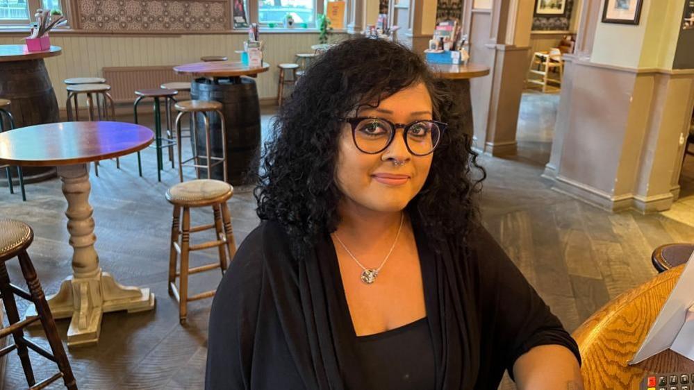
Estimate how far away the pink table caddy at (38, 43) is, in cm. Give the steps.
Edge pixels: (25, 45), (50, 42)
Real span ≈ 19.3 cm
Span in pixels = √((50 − 25)² + (45 − 42)²) = 25 px
Focal length ≈ 550 px
Distance = focal length × real span ÷ span in pixels = 550 × 19.3 ÷ 25 = 424.6 cm
